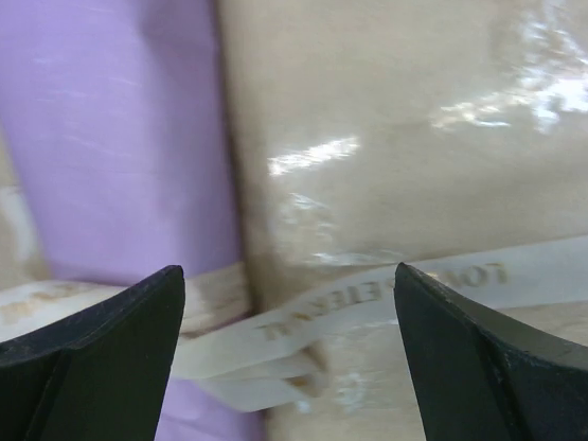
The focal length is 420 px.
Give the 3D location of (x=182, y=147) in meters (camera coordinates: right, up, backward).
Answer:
(-0.050, 0.033, -0.189)

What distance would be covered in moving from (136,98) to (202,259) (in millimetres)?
77

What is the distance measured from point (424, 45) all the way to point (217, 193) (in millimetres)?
112

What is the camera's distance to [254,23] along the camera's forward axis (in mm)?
207

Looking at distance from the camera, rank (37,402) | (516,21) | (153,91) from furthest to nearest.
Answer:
(153,91) → (516,21) → (37,402)

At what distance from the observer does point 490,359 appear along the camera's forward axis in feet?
0.26

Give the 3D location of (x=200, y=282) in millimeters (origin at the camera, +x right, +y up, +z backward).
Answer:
(-43, -28, -190)

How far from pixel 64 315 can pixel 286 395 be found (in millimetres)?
109

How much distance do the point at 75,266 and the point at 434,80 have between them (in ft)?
0.61

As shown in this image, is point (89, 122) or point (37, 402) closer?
point (37, 402)

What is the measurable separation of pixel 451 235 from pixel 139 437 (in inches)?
5.48

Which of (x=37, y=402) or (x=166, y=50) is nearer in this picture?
(x=37, y=402)

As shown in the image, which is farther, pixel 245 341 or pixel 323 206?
pixel 323 206

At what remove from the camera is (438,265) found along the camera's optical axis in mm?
183

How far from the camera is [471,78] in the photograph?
6.61 inches

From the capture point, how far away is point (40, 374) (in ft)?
0.21

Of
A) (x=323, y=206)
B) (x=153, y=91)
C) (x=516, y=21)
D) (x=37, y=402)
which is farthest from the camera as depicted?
(x=323, y=206)

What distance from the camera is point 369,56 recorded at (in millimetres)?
185

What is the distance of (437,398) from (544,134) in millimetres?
112

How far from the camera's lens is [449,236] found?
179 mm

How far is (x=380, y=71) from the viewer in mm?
184

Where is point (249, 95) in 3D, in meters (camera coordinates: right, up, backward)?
(-0.023, 0.064, -0.214)

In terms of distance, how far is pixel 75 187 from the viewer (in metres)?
0.20
